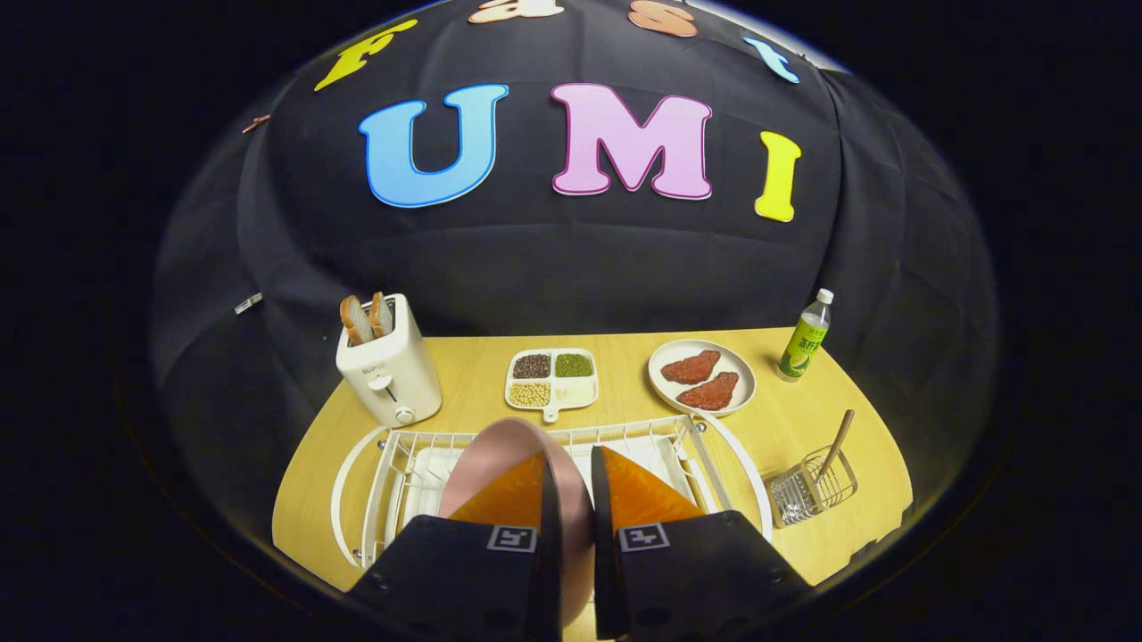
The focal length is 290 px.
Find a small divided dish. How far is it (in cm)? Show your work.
Position in the image: (549, 393)
Edges: (505, 386), (597, 384)
Apparent size = sqrt((597 - 505)^2 + (386 - 384)^2) = 92 px
Actual size: about 15.8 cm
Depth = focal length * actual size / apparent size = 290 * 15.8 / 92 = 49.8 cm
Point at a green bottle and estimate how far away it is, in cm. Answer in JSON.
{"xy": [815, 319], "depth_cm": 39.0}
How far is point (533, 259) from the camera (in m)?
0.579
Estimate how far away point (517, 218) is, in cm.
52.3
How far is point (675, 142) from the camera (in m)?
0.460
